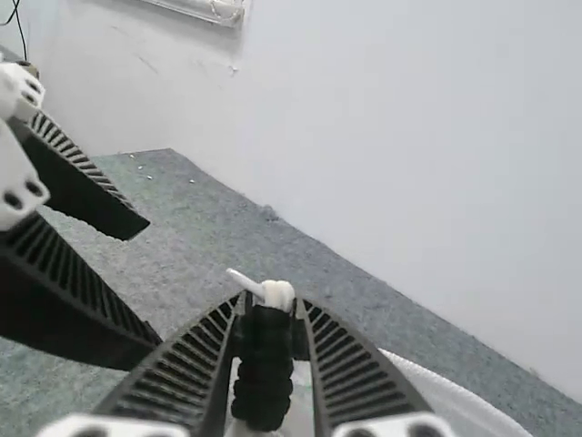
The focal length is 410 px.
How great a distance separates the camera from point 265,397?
0.119m

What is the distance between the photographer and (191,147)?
28.33 inches

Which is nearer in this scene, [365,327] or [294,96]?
[365,327]

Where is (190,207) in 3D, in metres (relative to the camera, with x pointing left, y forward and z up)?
(0.151, 0.569, 0.017)

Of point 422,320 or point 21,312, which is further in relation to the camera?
point 422,320

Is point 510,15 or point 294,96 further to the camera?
point 294,96

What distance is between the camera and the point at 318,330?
110mm

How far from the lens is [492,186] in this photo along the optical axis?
450 millimetres

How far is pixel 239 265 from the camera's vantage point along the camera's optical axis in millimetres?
476

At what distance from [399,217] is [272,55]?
0.953ft

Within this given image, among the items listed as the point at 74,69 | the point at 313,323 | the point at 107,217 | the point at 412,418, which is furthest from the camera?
the point at 74,69

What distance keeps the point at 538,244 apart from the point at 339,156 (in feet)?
0.844

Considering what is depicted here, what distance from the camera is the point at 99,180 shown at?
0.525 ft

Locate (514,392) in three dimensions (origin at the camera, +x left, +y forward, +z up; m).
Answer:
(-0.212, 0.406, -0.171)

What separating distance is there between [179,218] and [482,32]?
16.16 inches

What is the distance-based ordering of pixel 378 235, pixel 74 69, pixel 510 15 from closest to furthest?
pixel 510 15 → pixel 378 235 → pixel 74 69

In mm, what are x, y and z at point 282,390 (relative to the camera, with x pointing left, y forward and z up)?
(5, 121, -50)

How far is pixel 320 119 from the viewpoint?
561 millimetres

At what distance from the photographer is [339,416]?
0.260 ft

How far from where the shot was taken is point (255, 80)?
0.612 meters

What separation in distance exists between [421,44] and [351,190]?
0.194m

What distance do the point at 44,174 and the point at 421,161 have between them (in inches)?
16.62

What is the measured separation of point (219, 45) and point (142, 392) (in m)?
0.638
